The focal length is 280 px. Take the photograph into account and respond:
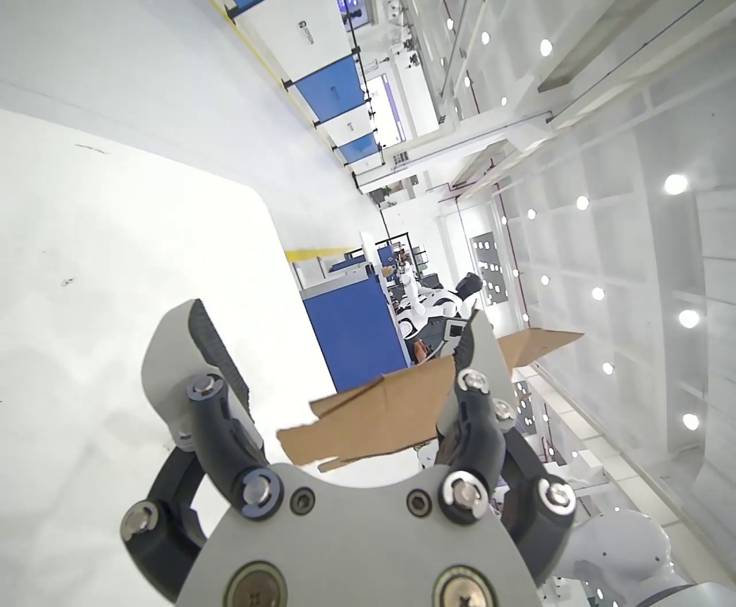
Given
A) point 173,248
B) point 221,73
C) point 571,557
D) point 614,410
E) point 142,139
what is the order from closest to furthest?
point 173,248 → point 571,557 → point 142,139 → point 221,73 → point 614,410

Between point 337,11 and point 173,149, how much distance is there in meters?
2.98

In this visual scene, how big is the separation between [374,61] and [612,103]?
5231mm

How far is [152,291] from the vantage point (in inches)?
11.14

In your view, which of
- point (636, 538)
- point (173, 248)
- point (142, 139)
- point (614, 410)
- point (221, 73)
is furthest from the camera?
point (614, 410)

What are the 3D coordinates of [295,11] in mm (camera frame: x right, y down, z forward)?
(-660, -3136, 2657)

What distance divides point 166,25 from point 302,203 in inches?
67.95

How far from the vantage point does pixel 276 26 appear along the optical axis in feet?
9.07

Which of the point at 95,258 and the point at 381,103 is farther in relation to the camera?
the point at 381,103

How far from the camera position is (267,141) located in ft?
8.39

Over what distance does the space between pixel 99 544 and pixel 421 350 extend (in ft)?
10.49

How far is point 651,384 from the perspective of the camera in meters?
6.03

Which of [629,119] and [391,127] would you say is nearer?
[629,119]

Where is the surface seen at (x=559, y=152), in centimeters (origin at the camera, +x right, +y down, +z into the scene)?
(508.4, -400.5, 663.9)

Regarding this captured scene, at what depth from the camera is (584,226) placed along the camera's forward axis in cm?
663.6

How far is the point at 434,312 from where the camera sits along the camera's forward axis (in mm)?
2400

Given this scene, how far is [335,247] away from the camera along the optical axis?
387.0cm

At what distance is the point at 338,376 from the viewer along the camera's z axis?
1265 millimetres

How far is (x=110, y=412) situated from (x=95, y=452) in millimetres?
31

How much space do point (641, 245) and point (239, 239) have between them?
815.3cm

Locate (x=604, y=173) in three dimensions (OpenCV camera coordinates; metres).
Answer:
(5.516, -3.089, 5.792)

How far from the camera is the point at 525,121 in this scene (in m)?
6.20

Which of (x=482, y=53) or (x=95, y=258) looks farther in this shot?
(x=482, y=53)
